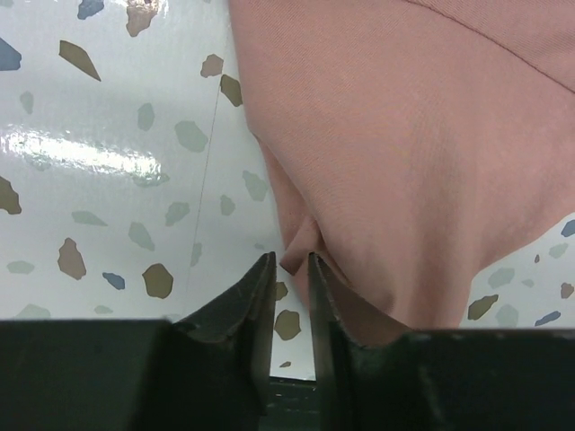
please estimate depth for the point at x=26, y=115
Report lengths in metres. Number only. 0.14
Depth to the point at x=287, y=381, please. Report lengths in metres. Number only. 0.20
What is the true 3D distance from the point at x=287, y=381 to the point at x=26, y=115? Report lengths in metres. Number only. 0.18
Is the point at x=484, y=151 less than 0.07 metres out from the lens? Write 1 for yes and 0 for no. 0
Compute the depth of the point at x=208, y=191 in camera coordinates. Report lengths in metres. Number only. 0.16
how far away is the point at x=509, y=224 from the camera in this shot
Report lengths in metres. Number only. 0.18
